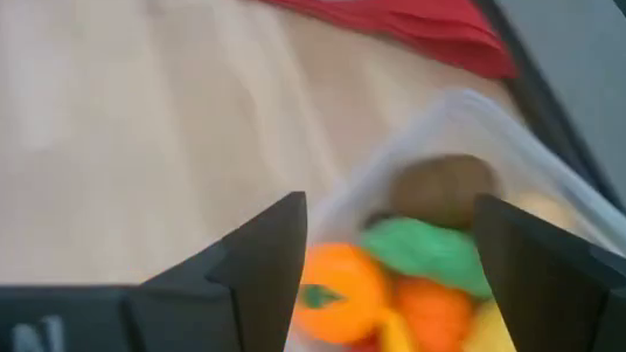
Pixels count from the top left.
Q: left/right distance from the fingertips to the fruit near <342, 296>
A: left 0.6 in
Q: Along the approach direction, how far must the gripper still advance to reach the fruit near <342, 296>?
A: approx. 2.3 in
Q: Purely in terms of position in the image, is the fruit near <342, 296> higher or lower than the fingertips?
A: lower
